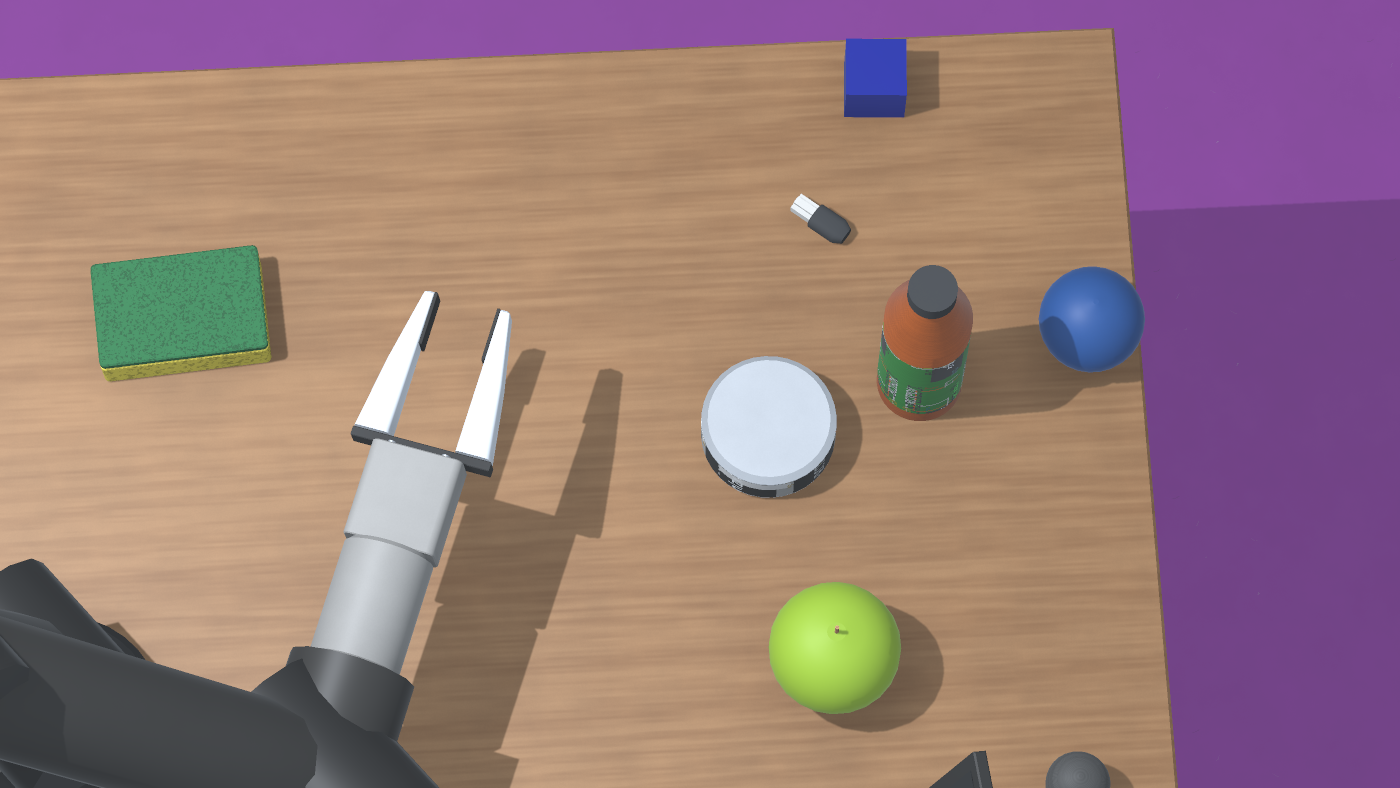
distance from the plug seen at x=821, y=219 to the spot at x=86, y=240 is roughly 0.47 meters
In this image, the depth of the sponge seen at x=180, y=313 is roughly 2.98 meters.
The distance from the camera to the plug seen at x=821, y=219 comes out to 3.03 meters.
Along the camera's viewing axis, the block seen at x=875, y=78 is 3.03 meters out.
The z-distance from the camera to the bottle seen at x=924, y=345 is 2.87 meters.
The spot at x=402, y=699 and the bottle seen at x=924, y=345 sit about 0.38 meters from each other.
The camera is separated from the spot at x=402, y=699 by 2.79 meters.
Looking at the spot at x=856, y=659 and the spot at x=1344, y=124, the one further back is the spot at x=1344, y=124.
